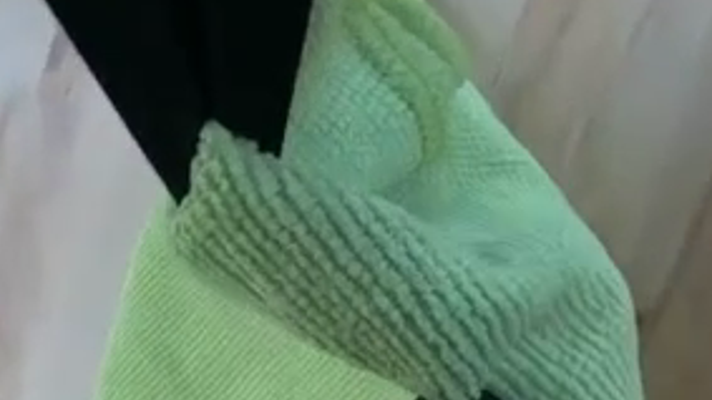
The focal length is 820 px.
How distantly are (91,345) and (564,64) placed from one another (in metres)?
0.167

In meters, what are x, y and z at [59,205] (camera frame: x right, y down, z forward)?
(-0.100, 0.002, 0.279)

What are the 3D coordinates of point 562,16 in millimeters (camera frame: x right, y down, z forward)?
(46, -40, 185)

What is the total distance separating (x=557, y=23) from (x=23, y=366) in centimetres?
20.4

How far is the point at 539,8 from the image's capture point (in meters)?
0.189

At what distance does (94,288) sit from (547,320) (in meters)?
0.187

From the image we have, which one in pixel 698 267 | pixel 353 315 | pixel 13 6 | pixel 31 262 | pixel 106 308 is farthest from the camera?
pixel 13 6

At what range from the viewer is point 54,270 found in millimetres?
274

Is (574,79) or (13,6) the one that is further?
(13,6)

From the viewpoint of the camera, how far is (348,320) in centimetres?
10.0

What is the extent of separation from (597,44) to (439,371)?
0.343ft

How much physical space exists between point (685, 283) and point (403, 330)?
0.272 ft

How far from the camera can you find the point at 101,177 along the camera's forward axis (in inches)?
10.55

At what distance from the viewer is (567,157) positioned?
0.583ft

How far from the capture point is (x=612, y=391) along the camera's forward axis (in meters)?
0.110

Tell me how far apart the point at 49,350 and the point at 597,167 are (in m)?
0.188

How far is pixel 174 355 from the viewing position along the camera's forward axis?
8.12 inches

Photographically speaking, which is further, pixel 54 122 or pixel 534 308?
pixel 54 122

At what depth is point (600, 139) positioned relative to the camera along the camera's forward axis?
0.174m

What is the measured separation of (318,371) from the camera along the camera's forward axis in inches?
7.19

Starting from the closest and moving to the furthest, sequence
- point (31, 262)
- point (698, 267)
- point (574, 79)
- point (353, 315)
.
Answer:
1. point (353, 315)
2. point (698, 267)
3. point (574, 79)
4. point (31, 262)

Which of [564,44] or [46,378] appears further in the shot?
[46,378]

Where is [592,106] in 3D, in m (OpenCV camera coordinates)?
(0.051, -0.020, 0.177)
